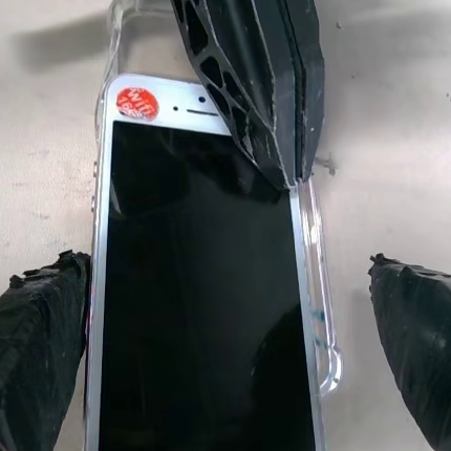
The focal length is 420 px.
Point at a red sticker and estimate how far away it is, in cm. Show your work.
Pixel: (136, 101)
Endpoints: (117, 98), (158, 106)
Span in pixels = √((158 − 117)² + (106 − 98)²) = 42 px
True span ≈ 1.2 cm
Distance = focal length × true span ÷ span in pixels = 420 × 1.2 ÷ 42 = 12.0 cm
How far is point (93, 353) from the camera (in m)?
0.092
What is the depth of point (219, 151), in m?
0.111
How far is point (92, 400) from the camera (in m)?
0.089
